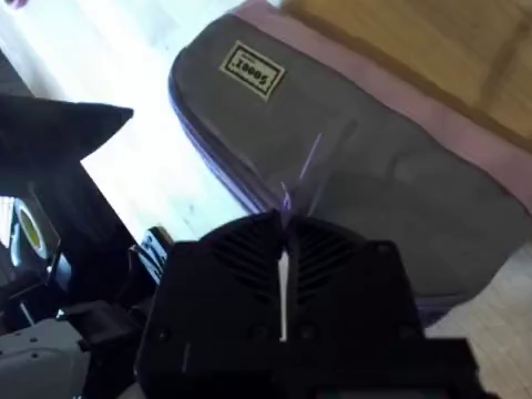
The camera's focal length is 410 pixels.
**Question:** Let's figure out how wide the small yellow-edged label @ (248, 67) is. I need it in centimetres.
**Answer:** 2.1

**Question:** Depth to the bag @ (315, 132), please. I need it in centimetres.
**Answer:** 22.2

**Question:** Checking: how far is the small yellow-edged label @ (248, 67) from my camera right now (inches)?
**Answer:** 9.4

